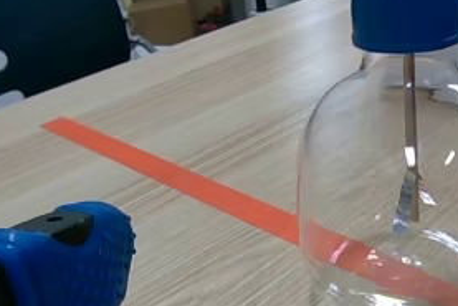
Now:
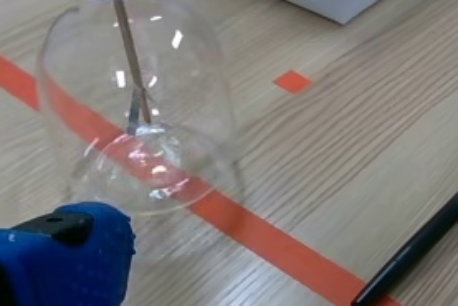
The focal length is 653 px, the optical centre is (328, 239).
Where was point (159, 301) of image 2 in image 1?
out of view
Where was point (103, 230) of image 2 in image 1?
on the gripper
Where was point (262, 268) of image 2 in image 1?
out of view
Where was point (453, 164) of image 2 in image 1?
out of view
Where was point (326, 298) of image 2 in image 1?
out of view
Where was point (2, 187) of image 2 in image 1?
out of view
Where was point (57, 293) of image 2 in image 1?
on the gripper
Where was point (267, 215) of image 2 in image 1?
out of view
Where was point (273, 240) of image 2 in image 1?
out of view
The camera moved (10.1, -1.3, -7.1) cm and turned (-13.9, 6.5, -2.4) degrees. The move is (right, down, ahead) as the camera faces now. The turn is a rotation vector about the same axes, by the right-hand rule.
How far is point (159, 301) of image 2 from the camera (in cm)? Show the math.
In image 1: out of view, so can't triangulate
Estimated depth ≈ 30.2 cm
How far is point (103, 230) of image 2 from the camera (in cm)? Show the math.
In image 1: it moves with the camera, so can't triangulate
Estimated depth ≈ 10.5 cm
